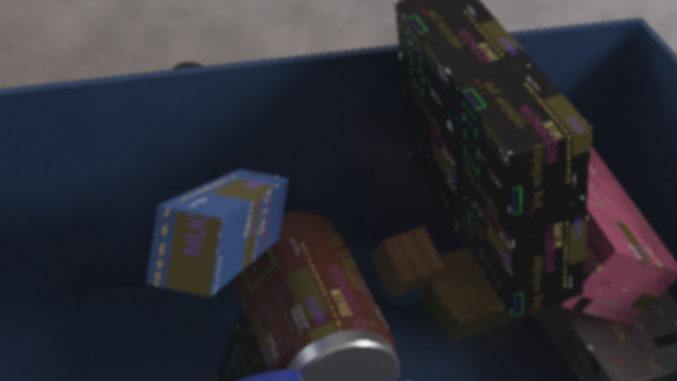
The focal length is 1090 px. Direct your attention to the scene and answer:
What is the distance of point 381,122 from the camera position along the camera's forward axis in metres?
0.917

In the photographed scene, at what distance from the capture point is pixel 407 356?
91.5 centimetres

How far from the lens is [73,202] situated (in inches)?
33.96

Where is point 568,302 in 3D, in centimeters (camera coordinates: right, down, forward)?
(17.2, 8.4, 80.6)

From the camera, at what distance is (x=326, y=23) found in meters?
1.377

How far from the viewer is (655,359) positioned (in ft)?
2.716

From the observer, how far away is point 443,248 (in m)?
1.018

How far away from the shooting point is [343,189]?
95.4 cm

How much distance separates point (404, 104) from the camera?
2.991 feet

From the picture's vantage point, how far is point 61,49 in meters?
1.329
